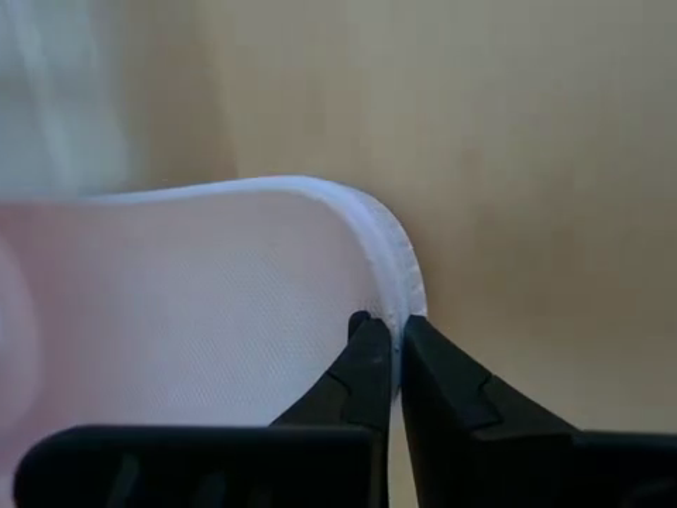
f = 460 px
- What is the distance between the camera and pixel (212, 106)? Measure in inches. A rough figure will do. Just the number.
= 6
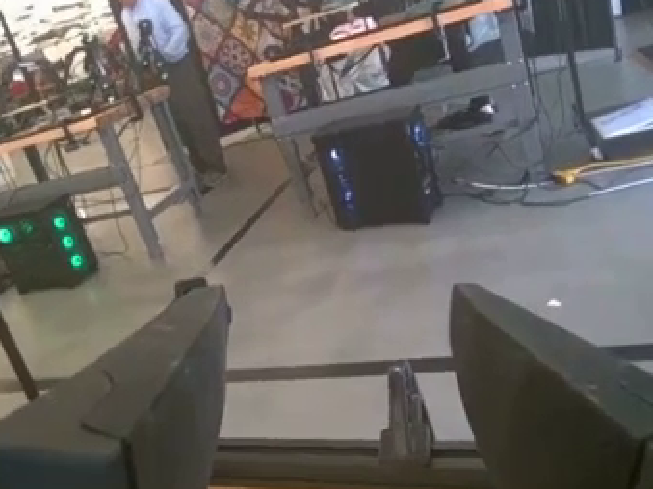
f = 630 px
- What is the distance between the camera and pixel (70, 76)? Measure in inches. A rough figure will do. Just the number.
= 136
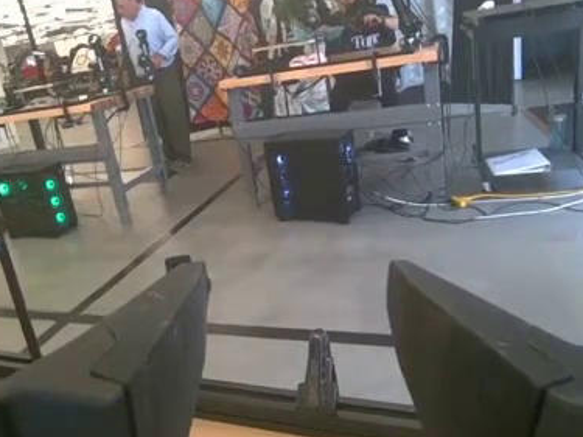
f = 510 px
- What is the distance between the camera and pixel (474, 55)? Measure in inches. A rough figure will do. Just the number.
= 112
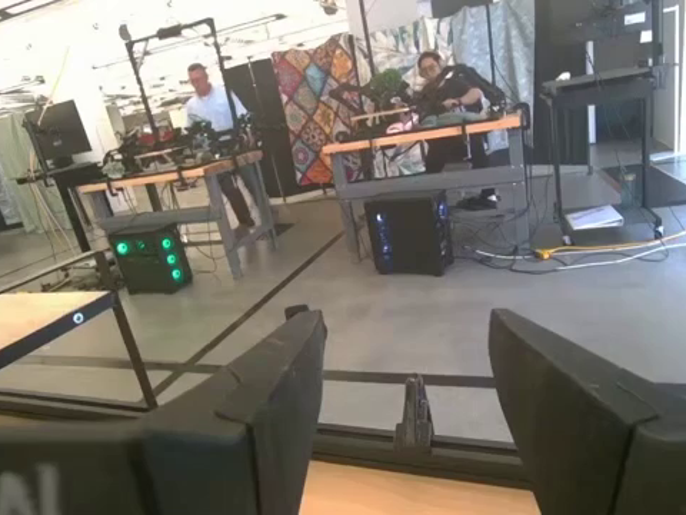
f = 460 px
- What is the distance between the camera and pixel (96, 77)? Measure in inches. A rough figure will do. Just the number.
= 140
